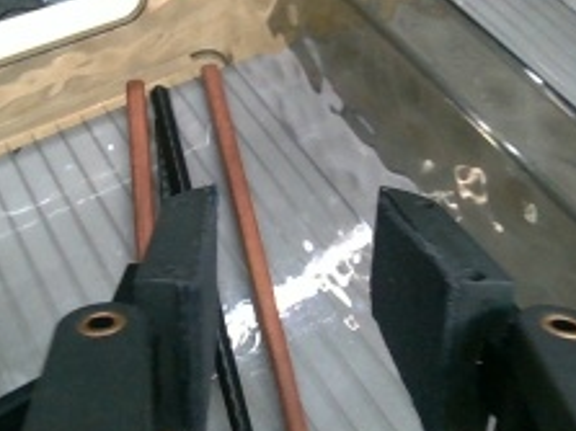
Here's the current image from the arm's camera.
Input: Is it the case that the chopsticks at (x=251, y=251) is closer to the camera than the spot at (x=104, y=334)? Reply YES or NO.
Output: NO
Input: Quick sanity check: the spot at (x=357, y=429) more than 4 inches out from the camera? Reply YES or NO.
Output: YES
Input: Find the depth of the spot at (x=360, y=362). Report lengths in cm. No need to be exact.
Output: 18 centimetres
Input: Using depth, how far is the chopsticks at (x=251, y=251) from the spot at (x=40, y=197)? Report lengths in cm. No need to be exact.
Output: 8 centimetres
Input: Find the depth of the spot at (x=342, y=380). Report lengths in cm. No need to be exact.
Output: 18 centimetres
